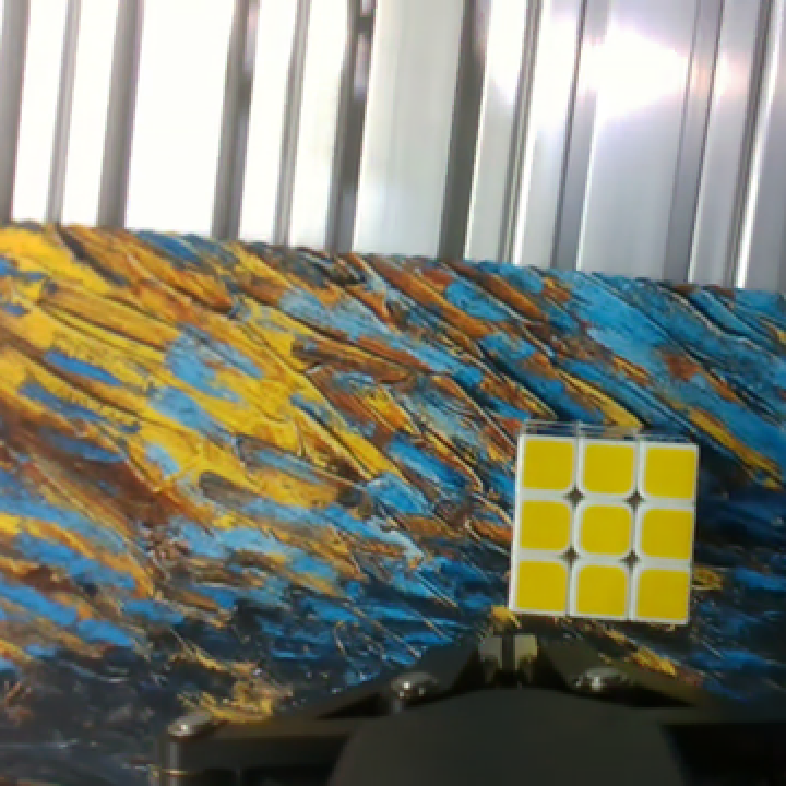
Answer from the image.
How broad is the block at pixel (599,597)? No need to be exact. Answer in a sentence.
The true width of the block at pixel (599,597) is 2 cm.
